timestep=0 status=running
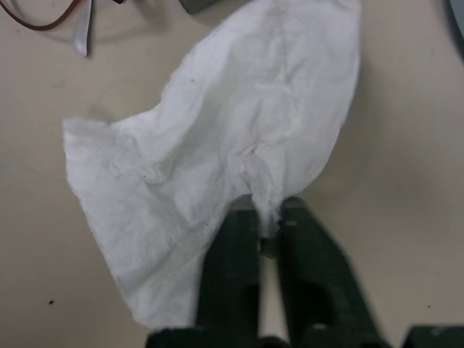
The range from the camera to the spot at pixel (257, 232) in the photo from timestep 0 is 7.6 cm.
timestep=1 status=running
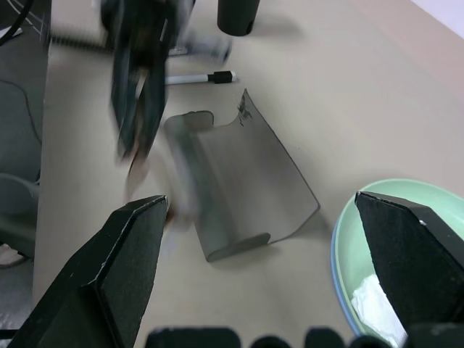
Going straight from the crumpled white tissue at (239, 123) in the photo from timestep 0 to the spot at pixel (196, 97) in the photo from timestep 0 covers 1.8 cm.
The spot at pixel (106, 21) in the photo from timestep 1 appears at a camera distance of 17.5 cm.
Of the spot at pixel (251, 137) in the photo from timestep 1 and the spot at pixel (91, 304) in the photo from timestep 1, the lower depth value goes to the spot at pixel (91, 304) in the photo from timestep 1.
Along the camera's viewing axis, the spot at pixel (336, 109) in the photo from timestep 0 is 9.8 cm out.
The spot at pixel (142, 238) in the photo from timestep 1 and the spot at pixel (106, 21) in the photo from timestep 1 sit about 15.6 cm from each other.
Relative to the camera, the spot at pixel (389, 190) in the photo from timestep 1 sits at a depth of 28.4 cm.
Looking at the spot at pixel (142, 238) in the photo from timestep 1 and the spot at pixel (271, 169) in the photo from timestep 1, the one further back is the spot at pixel (271, 169) in the photo from timestep 1.
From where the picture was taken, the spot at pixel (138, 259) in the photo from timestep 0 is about 8.9 cm away.
